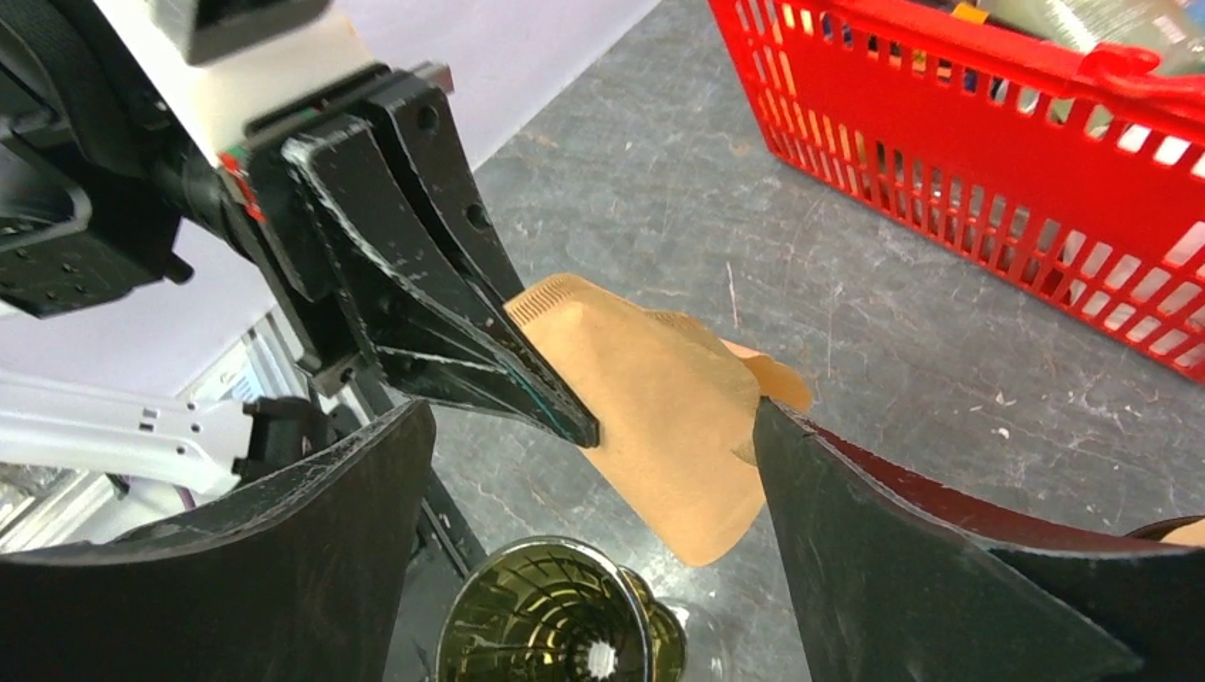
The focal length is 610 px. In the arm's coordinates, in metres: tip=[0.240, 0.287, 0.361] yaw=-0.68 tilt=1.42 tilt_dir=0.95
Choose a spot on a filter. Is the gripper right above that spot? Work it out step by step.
Filter: at (669, 398)
Spot straight below the gripper: (666, 492)
Gap right in the picture ≈ 0.009 m
Gap up in the picture ≈ 0.022 m
Picture right, in the arm's axes = (cos(yaw), sin(yaw)) = (cos(-0.68), sin(-0.68)) = (0.778, -0.629)
Picture up, in the arm's axes = (-sin(yaw), cos(yaw)) = (0.629, 0.778)
Move = gap right × picture right + gap up × picture up = 0.009 × (0.778, -0.629) + 0.022 × (0.629, 0.778) = (0.021, 0.011) m
New position = tip + move = (0.240, 0.287) + (0.021, 0.011) = (0.261, 0.298) m
Distance to move = √(0.021² + 0.011²) = 0.024 m
Lined up (within 0.02 m)? 0.024 ≥ 0.02, so no
